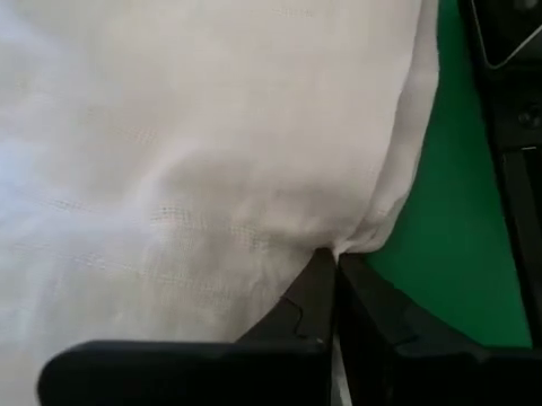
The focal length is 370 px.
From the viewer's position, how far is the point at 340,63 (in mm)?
118

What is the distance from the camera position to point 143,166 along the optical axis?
0.12 metres

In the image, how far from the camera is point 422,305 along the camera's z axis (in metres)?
0.10

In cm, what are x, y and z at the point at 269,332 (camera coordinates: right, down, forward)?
(0.0, 2.2, 6.1)

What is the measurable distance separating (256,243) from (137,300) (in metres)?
0.04

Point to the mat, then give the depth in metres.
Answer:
[455, 226], 0.108 metres

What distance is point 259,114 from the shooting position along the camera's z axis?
0.376 feet

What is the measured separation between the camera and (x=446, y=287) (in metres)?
0.10

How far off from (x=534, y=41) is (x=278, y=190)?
82mm

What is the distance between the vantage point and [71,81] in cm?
12.7

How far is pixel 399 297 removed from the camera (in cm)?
7.3

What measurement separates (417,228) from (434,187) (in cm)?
1.4

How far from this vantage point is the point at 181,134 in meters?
0.12

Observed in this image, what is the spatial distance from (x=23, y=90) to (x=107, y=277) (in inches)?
2.91

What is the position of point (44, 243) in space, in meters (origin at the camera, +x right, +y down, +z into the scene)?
(-0.068, 0.012, 0.113)
